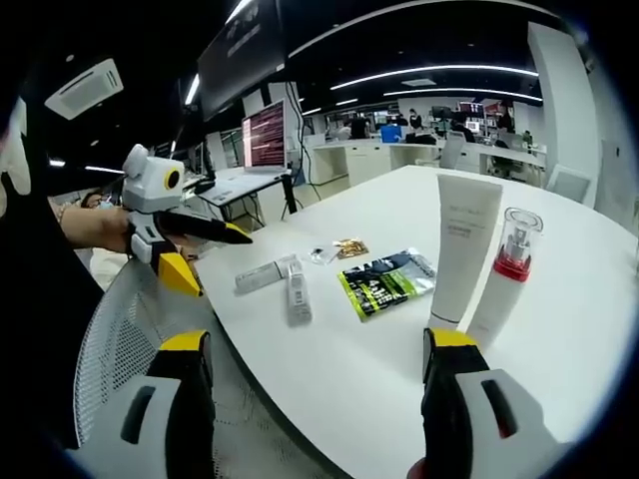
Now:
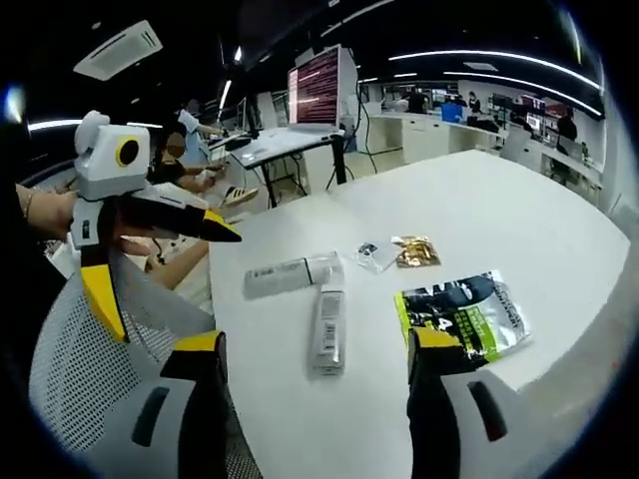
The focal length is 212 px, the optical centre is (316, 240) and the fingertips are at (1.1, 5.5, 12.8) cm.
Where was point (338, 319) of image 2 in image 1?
[302, 287]
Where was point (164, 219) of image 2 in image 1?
[195, 228]
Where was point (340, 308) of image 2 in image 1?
[303, 283]
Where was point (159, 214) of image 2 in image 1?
[191, 225]
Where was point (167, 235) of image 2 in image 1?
[196, 241]
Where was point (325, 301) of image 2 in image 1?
[293, 280]
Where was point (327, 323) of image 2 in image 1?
[296, 291]
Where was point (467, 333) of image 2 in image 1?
[391, 285]
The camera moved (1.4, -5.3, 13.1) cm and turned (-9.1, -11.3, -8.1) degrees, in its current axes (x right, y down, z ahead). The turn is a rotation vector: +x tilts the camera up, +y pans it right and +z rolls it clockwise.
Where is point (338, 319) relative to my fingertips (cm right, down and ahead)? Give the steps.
Same point in image 1: (302, 287)
Lens distortion: small
Without the rotation = (302, 287) rotated by (9.1, 11.3, 8.1) degrees = (340, 253)
Shift in y = 253 - 319 = -66 px
Pixels from centre = 253 - 240 = 13 px
Depth = (focal length · move down - pixels from centre · move ahead) / shift = (212 · (-5.3) - 13 · 13.1) / (-66) = (-1123.6 - 170.3) / (-66) = -1293.9 / (-66) = 19.6 cm
Right of the camera ≈ 2.1 cm
Down from the camera ≈ 7.7 cm
From the fingertips = (right, down, depth) - fingertips = (2.1, 7.7, 19.6) - (1.1, 5.5, 12.8) = (1.0, 2.2, 6.8) cm
Between the fingers? no
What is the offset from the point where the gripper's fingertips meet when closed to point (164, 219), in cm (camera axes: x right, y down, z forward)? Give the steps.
Same point in image 1: (195, 228)
Lens distortion: too large to triangulate
Estimated depth ≈ 17.3 cm
Right of the camera ≈ -15.4 cm
Down from the camera ≈ -2.2 cm
From the fingertips = (right, down, depth) - fingertips = (-15.4, -2.2, 17.3) - (1.1, 5.5, 12.8) = (-16.5, -7.7, 4.5) cm
Between the fingers? no
